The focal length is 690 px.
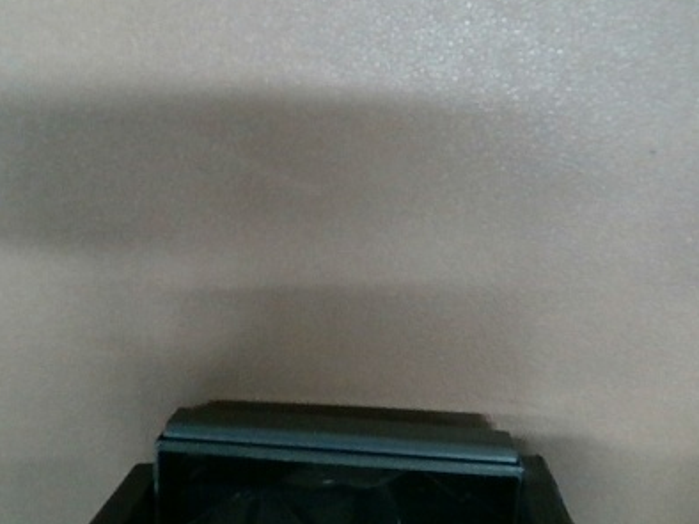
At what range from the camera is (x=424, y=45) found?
0.132m

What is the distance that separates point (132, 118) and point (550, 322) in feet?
0.312

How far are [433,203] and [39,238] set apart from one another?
0.264 feet

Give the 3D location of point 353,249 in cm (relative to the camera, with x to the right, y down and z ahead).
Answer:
(0.1, -0.3, 14.1)

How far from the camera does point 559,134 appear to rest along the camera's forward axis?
0.443 feet

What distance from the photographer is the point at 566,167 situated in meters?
0.137

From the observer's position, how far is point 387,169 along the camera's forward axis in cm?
13.8

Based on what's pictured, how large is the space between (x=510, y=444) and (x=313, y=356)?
0.145 ft

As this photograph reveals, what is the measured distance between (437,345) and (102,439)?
75 millimetres

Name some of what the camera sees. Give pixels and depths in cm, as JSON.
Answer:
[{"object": "phone", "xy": [334, 523], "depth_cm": 13.6}]

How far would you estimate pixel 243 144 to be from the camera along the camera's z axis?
137 mm

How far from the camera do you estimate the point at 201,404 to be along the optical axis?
0.492ft

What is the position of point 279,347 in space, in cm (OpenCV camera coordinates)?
(-1.5, 1.8, 14.7)

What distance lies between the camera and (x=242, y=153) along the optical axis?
5.42 inches

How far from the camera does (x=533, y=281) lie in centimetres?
14.2
